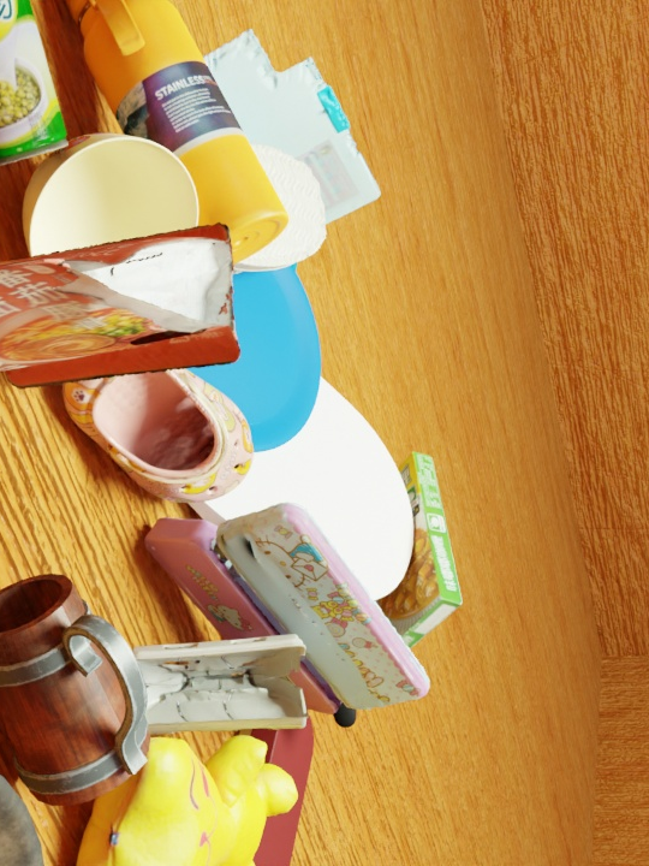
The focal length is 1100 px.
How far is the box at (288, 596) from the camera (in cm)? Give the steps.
Opposite edges: (164, 519), (346, 726)
True span ≈ 20.8 cm
Span in pixels = sqrt((346 - 164)^2 + (726 - 519)^2) = 276 px
Depth = focal length * true span / span in pixels = 1100 * 20.8 / 276 = 82.9 cm
